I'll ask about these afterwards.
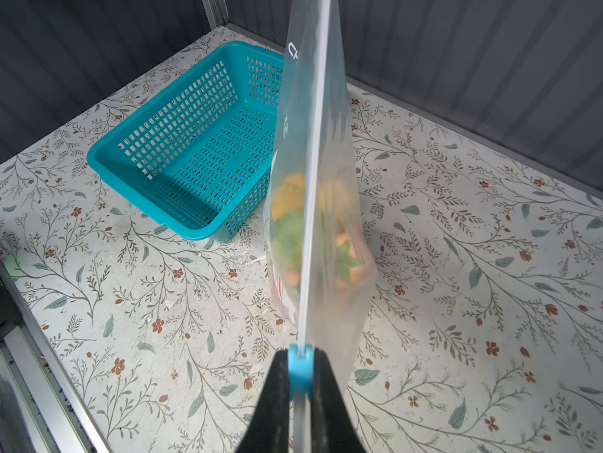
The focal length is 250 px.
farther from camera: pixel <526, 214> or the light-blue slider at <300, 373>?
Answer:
pixel <526, 214>
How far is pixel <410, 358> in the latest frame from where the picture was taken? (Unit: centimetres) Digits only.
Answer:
33.5
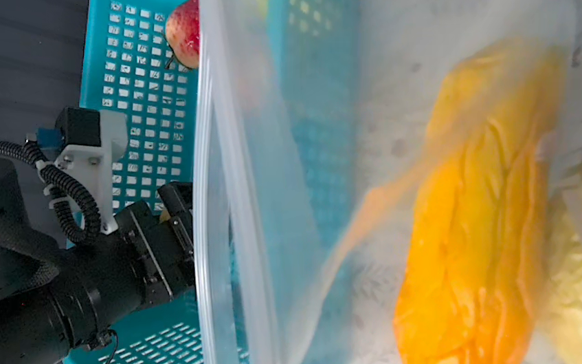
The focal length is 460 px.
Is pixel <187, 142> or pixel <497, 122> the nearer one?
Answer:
pixel <497, 122>
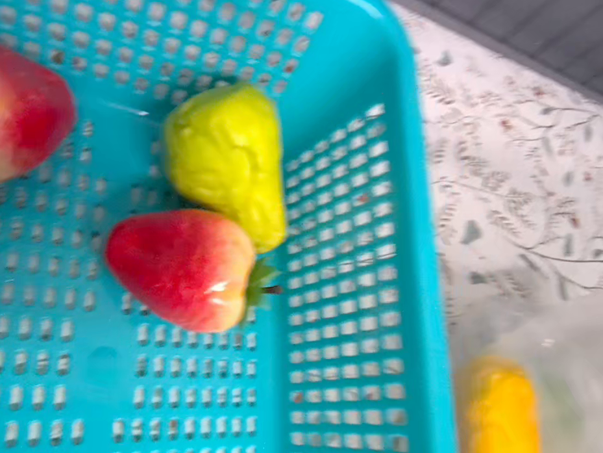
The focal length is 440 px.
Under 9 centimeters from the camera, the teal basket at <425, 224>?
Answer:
no
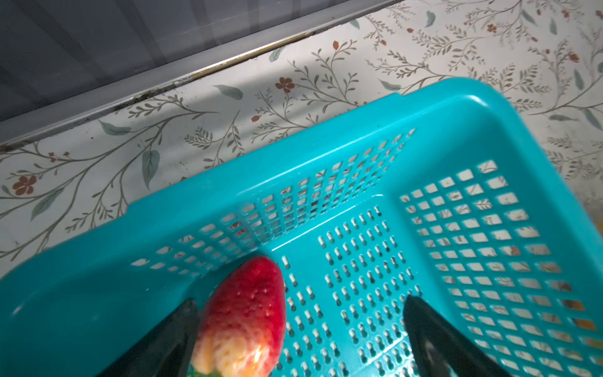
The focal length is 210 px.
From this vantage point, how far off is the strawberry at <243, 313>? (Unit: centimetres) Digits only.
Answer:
13.6
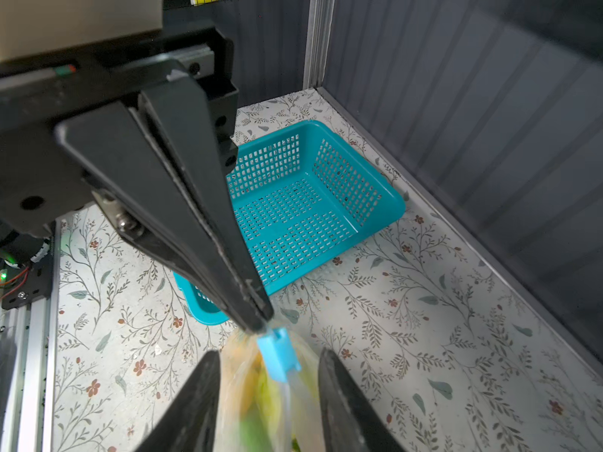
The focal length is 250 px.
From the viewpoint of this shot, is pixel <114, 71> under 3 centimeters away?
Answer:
no
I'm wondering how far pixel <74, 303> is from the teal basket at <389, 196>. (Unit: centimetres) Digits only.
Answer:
54.5
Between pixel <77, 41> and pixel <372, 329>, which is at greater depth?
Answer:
pixel <372, 329>
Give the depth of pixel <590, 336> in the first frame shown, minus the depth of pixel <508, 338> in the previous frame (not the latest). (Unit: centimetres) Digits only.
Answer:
16.5
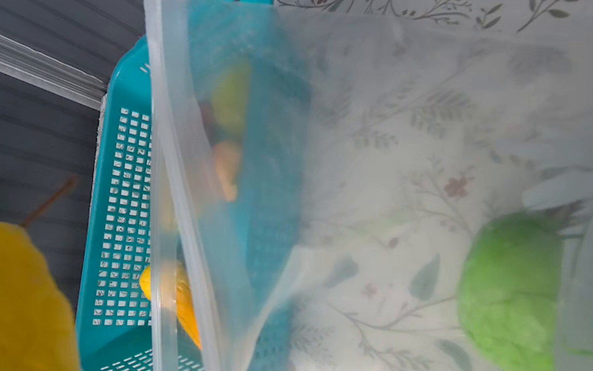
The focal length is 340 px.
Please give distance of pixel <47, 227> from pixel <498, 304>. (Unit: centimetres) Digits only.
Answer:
71.5
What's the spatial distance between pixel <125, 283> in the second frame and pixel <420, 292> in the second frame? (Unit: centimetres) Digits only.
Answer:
19.9
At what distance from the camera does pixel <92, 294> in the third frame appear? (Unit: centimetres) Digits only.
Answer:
22.4
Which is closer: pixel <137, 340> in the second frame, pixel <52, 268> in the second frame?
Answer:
pixel <52, 268> in the second frame
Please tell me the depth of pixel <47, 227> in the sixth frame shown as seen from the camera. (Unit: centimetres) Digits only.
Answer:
58.8
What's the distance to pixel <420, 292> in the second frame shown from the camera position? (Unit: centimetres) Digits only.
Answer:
17.6
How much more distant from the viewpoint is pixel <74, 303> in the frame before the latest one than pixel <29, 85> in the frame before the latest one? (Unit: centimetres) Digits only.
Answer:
32.1
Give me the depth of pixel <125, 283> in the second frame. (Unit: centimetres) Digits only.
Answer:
29.9
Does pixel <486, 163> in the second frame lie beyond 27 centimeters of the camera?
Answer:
no
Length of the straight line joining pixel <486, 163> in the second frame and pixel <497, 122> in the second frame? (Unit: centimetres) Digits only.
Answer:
1.4
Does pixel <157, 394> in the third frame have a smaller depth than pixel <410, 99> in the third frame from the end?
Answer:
no
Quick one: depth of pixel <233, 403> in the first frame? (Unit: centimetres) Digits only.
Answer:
32.4
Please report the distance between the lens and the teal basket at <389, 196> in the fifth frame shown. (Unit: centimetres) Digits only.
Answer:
42.8
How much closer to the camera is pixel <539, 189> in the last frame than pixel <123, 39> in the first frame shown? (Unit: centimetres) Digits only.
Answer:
39.5
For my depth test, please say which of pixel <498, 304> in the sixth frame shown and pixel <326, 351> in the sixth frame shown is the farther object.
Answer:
pixel <326, 351> in the sixth frame shown
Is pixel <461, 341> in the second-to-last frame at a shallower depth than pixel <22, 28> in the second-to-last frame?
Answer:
no
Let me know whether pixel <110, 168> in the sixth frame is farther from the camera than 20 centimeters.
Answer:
yes
